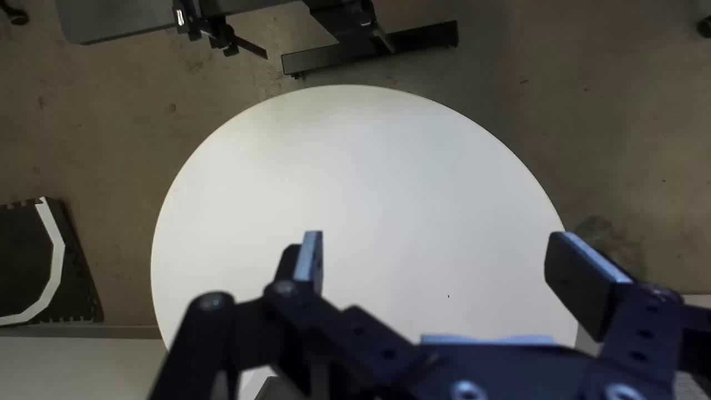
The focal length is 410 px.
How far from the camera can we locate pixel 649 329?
0.092m

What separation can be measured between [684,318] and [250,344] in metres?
0.119

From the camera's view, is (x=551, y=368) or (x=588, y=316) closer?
(x=551, y=368)

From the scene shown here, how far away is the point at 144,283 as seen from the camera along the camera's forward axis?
72.35 inches

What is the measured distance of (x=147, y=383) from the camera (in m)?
1.436

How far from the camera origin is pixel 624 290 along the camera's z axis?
0.385 ft

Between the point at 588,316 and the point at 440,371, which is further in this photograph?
the point at 588,316

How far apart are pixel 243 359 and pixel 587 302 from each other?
108mm

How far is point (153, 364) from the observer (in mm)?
1550

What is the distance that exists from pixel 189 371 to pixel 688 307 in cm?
13.3

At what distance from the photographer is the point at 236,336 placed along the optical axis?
0.350 ft

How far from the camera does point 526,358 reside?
92 mm

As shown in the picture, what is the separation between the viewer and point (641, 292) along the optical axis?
11.4 cm

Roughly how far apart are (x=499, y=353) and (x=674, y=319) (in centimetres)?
5.3

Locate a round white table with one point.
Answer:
(355, 166)

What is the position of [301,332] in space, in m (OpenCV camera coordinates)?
(-0.014, 0.032, 0.099)

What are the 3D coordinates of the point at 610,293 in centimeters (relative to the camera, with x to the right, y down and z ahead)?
(7.5, 2.7, 12.1)

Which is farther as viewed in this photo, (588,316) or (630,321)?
(588,316)
